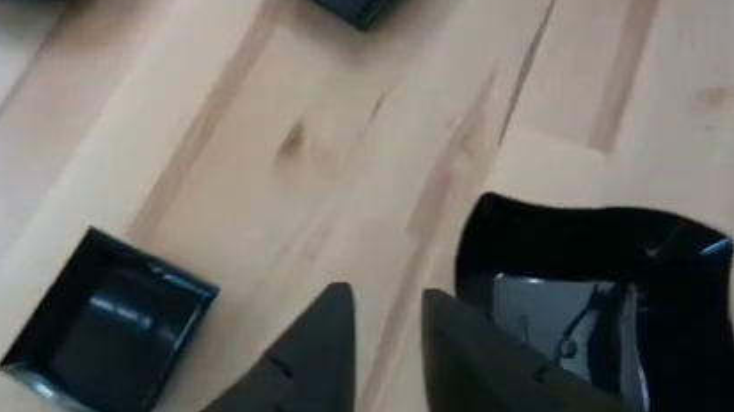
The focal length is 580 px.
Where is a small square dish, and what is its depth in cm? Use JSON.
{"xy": [93, 356], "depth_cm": 21.4}
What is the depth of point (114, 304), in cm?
22.1
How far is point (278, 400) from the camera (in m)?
0.064
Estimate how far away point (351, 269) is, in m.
0.231
